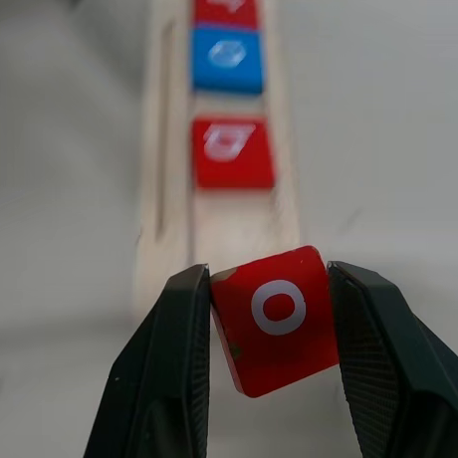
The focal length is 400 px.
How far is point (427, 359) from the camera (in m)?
0.063
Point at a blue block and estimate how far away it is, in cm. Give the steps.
Pixel: (226, 55)
Endpoints: (192, 60), (261, 60)
Size in the image = 261 - 192 = 69 px
Physical size ≈ 3.0 cm
Distance from the camera = focal length * physical size / size in the image = 400 * 3.0 / 69 = 17.4 cm
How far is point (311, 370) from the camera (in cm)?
9.6
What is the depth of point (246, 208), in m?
0.150
